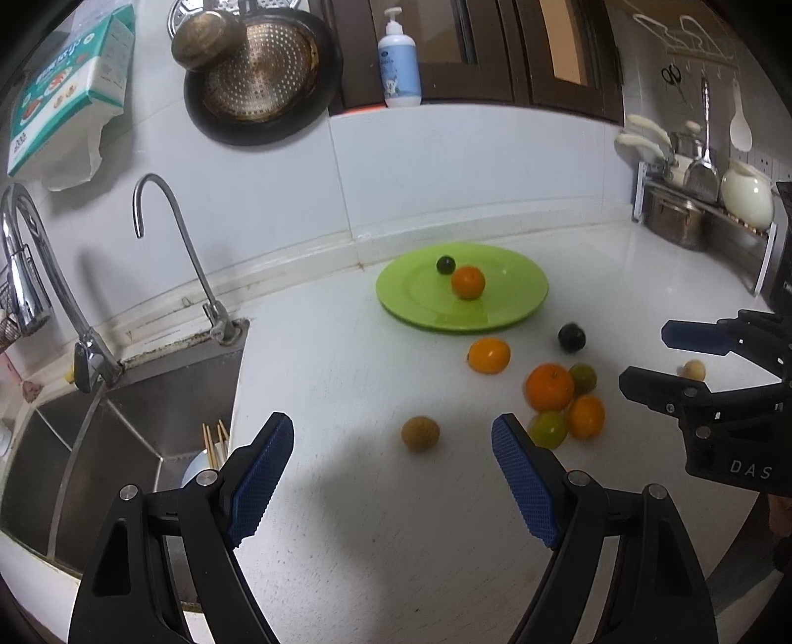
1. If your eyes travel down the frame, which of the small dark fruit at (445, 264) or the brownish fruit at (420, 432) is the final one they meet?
the brownish fruit
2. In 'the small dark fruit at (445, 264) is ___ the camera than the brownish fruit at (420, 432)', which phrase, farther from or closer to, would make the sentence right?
farther from
